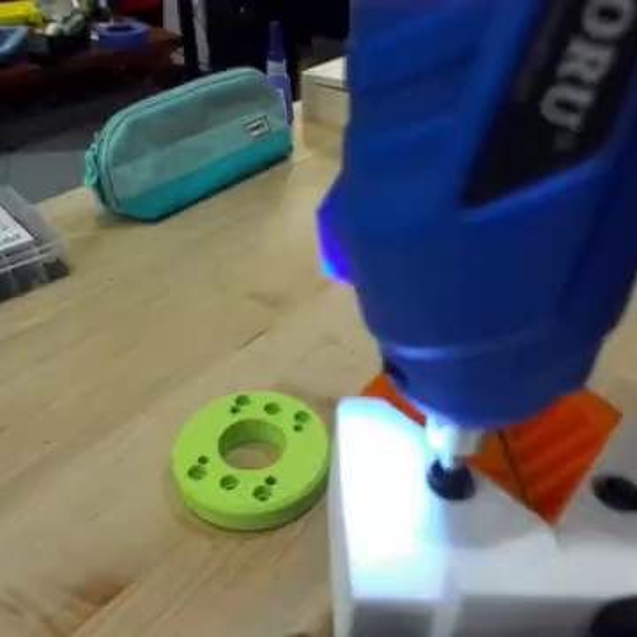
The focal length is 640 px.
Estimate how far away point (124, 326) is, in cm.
48.4
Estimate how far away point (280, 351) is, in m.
0.46
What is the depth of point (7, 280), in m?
0.51
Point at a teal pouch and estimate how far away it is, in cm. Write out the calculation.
Location: (202, 133)
Endpoints: (161, 94), (209, 193)
Apparent span = √((209 − 161)² + (193 − 94)²) = 110 px
Actual span ≈ 10.0 cm
Distance = focal length × actual span ÷ apparent span = 640 × 10.0 ÷ 110 = 58.2 cm
